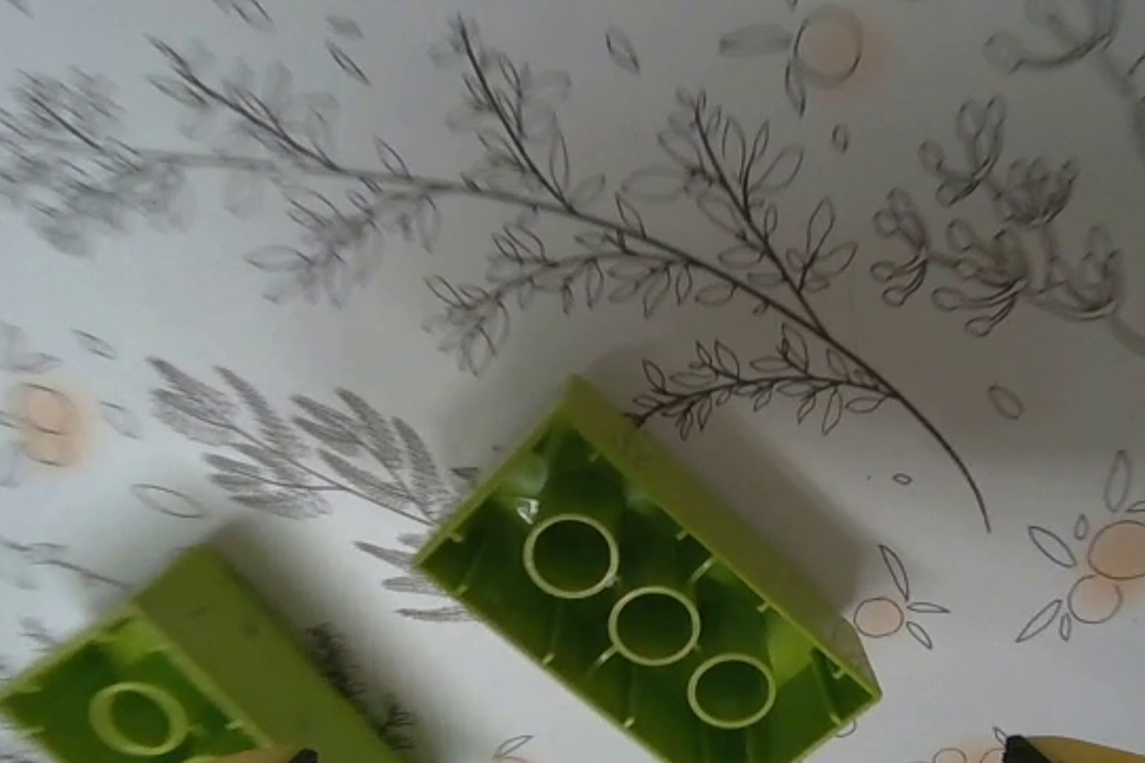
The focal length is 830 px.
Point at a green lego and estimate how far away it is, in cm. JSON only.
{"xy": [601, 561], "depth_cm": 11.9}
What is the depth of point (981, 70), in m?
0.11
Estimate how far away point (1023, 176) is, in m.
0.12
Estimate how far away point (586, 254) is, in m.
0.12
